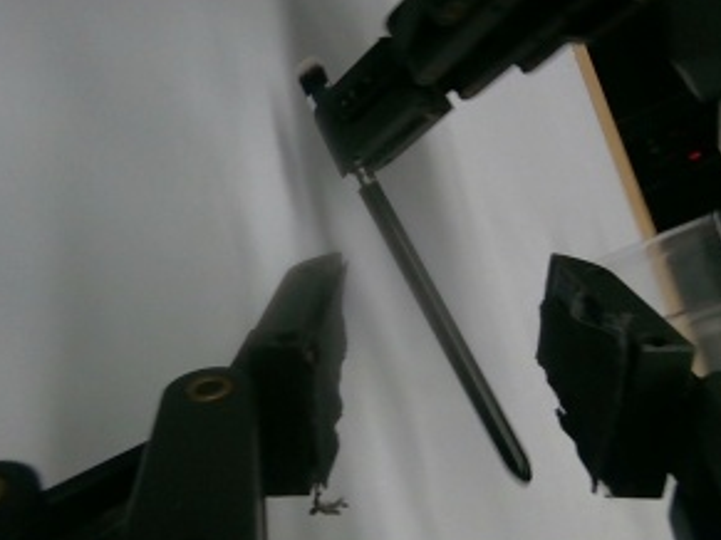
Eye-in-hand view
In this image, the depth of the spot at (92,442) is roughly 0.156 m.
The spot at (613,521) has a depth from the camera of 0.282 m.
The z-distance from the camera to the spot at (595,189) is 0.425 m.
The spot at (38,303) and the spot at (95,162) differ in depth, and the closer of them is the spot at (38,303).
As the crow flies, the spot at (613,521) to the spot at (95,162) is 0.300 m.
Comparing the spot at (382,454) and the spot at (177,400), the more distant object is the spot at (382,454).
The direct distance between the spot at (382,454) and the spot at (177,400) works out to 0.157 m.
